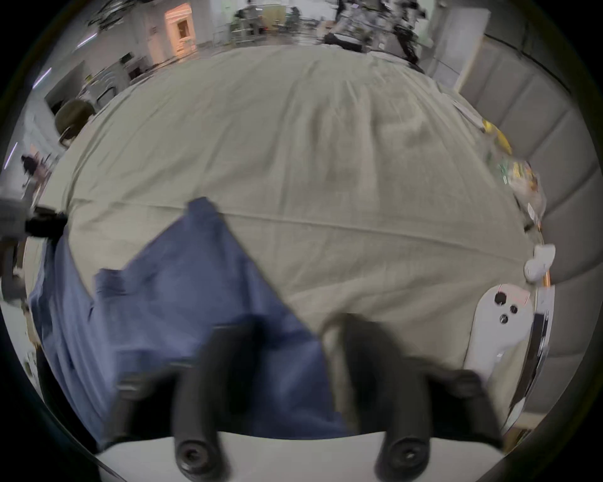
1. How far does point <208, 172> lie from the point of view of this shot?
About 13.6 cm.
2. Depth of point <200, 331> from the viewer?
About 9.4 cm.
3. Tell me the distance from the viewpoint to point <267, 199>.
About 12.8 cm.
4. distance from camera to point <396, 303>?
About 10.7 cm.
